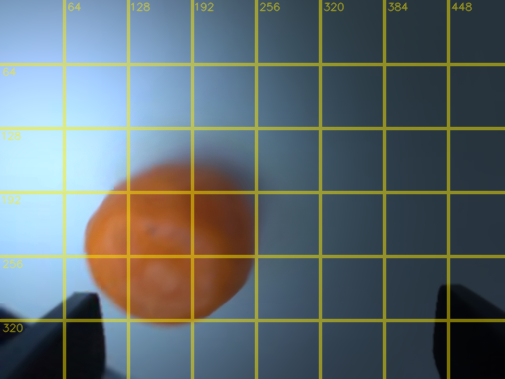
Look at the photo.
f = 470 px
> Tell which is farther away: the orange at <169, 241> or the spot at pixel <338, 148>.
the spot at pixel <338, 148>
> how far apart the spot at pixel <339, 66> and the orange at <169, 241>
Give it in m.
0.106 m
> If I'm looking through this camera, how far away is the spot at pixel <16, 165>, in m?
0.234 m
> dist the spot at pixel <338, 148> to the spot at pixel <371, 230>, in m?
0.048 m
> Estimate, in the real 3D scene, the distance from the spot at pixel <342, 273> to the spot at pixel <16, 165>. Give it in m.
0.174 m
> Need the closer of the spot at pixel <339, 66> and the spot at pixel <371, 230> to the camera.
the spot at pixel <339, 66>
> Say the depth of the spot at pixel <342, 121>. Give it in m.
0.220 m
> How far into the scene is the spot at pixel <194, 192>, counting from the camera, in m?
0.195 m
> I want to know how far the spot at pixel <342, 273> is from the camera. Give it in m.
0.254 m
